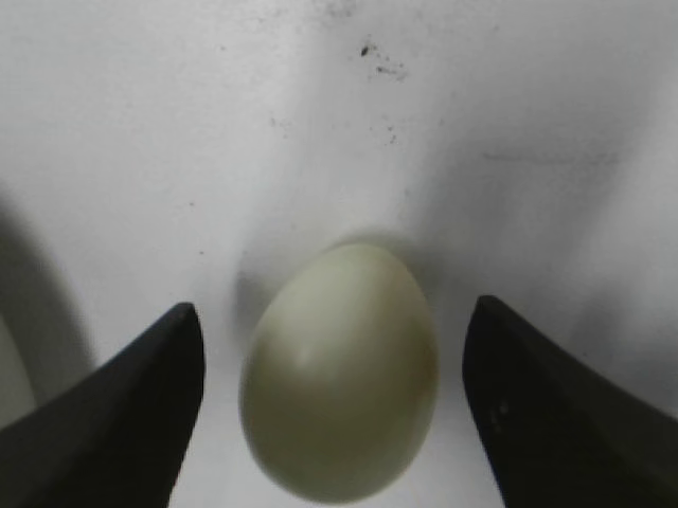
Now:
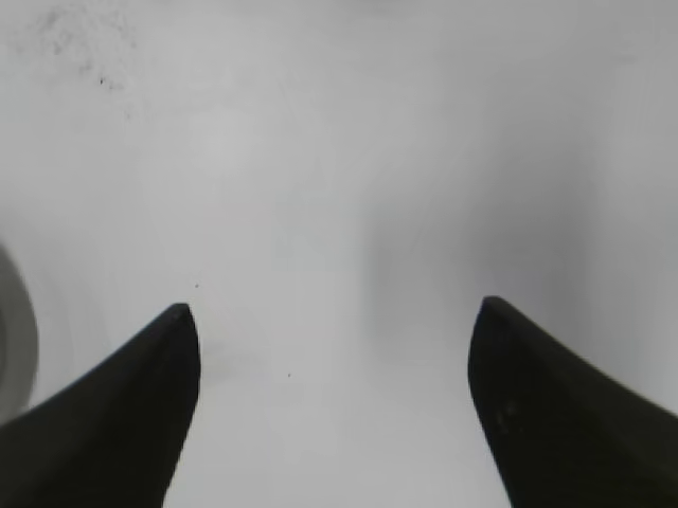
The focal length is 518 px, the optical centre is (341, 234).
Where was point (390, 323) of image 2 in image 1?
out of view
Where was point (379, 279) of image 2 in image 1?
out of view
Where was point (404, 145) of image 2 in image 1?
out of view
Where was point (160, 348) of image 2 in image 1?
on the gripper
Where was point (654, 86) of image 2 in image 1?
out of view
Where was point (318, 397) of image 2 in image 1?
out of view
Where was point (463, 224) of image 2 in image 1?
out of view
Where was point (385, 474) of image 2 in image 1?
out of view
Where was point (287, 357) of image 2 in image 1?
out of view
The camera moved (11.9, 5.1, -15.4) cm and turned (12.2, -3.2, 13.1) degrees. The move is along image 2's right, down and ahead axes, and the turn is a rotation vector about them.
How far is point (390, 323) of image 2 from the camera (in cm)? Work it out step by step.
Same point in image 1: out of view, so can't triangulate
Depth ≈ 28.1 cm
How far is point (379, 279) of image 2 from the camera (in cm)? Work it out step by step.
Same point in image 1: out of view, so can't triangulate
Depth ≈ 27.7 cm
